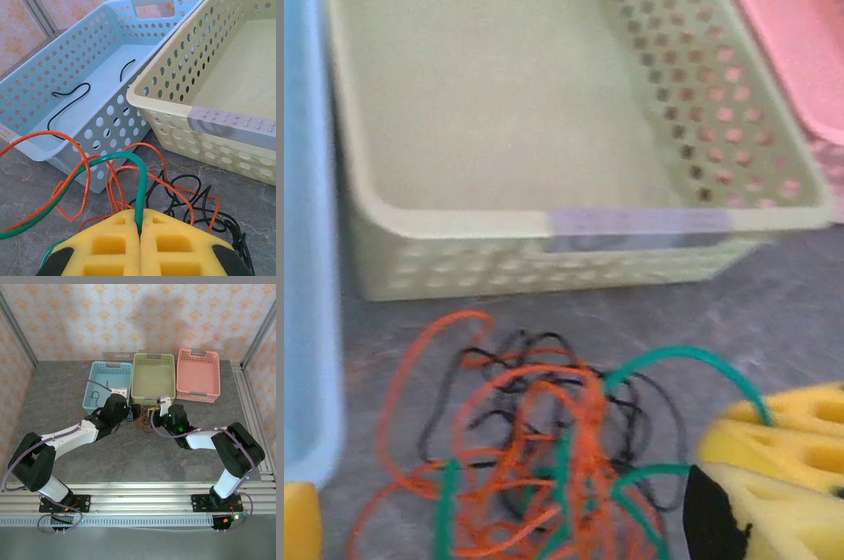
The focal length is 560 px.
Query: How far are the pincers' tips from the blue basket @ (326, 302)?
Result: 3.3 inches
